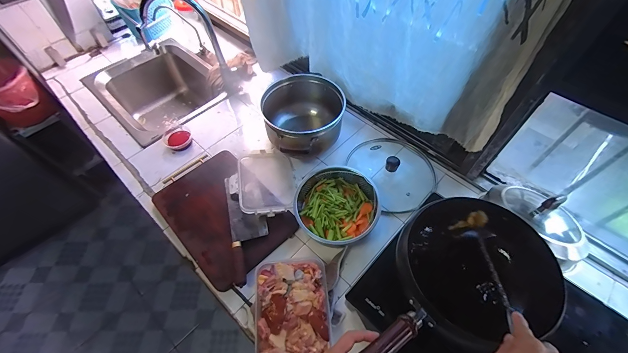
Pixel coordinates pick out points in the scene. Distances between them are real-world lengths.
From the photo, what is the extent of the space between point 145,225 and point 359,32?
138.7 centimetres

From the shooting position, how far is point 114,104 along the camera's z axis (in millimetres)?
1072

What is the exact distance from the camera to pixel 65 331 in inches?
48.59

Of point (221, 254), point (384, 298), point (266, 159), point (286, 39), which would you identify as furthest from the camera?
point (286, 39)

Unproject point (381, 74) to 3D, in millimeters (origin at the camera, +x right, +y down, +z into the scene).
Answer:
(191, -287, 815)

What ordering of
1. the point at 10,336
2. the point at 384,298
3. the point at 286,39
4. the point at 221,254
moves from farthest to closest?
the point at 10,336
the point at 286,39
the point at 221,254
the point at 384,298

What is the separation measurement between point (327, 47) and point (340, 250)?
0.586m

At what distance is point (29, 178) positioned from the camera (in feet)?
4.263

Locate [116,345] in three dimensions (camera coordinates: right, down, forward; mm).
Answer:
(-822, 707, 1206)

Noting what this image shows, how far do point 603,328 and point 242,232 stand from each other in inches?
30.04

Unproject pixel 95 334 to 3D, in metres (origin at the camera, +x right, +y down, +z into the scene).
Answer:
(-0.930, 0.672, 1.231)

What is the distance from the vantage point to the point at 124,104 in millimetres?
1225

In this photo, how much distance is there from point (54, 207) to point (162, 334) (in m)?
0.920

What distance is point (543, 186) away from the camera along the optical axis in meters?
0.755

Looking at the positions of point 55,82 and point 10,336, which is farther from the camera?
point 10,336

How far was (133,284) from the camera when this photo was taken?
1.342 metres

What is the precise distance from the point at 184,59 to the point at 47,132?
2.060 feet

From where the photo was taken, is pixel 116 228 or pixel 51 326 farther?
pixel 116 228

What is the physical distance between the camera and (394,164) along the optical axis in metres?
0.806

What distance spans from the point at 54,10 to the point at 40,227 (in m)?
1.150

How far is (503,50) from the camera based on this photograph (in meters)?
0.567

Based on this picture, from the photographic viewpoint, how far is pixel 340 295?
66.4 cm

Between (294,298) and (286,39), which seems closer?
(294,298)
